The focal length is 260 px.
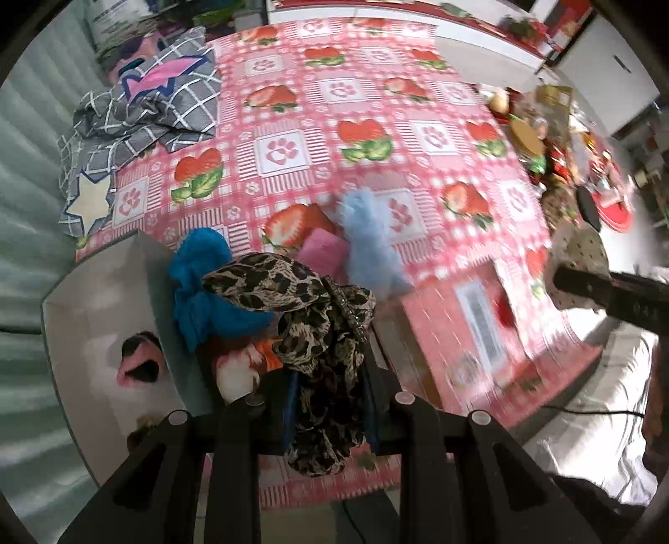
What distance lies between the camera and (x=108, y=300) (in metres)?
0.259

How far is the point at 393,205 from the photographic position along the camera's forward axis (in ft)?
1.023

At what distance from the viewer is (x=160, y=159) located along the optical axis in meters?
0.303

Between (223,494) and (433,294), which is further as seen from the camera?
(433,294)

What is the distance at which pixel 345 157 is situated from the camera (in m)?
0.318

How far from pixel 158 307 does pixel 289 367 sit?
0.528 ft

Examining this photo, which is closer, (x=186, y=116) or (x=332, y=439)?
(x=332, y=439)

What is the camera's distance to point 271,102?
1.086 feet

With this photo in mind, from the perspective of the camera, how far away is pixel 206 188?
29.8 centimetres

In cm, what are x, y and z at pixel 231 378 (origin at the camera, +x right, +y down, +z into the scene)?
(-8.6, 8.2, 20.4)

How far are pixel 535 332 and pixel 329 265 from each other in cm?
33.4

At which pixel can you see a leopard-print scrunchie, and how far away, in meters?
(309, 317), 0.097 meters

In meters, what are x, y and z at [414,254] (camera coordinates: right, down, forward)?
(0.105, -0.037, 0.301)

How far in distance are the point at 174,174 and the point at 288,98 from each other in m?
0.215

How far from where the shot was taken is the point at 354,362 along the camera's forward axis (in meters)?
0.097

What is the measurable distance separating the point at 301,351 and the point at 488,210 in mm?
369

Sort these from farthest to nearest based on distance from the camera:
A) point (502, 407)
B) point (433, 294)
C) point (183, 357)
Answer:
point (502, 407), point (183, 357), point (433, 294)

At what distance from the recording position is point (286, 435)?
68 mm

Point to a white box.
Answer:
[95, 317]
